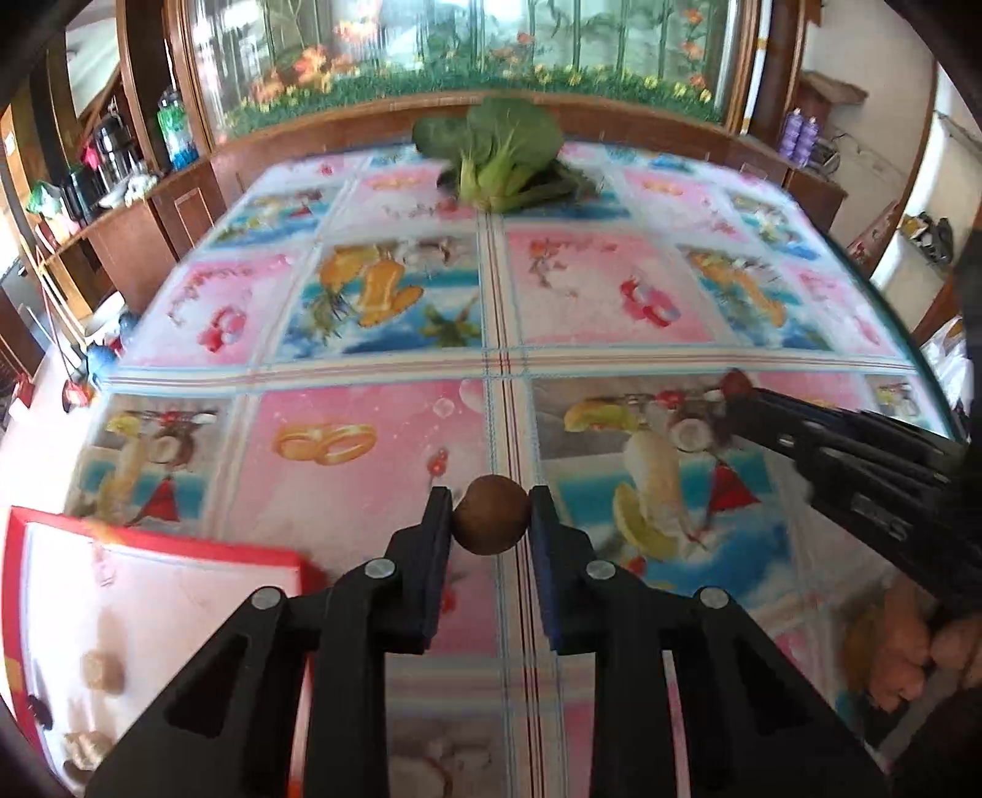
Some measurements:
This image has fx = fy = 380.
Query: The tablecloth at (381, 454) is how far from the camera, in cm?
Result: ~16.2 centimetres
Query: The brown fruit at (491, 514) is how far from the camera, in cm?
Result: ~11.0 centimetres
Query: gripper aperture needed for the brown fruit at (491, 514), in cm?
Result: ~2.3 centimetres
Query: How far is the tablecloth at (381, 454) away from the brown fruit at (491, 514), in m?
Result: ~0.072 metres
